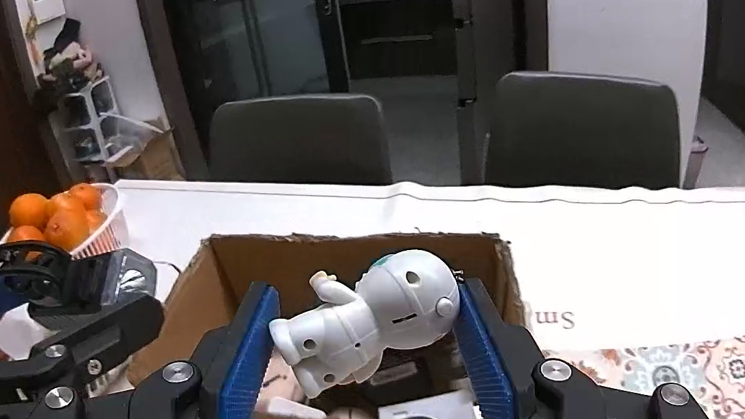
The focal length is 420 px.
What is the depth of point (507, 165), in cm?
74.7
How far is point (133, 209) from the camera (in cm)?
70.2
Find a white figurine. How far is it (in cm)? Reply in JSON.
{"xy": [405, 301], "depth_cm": 9.8}
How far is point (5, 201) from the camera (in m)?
1.43
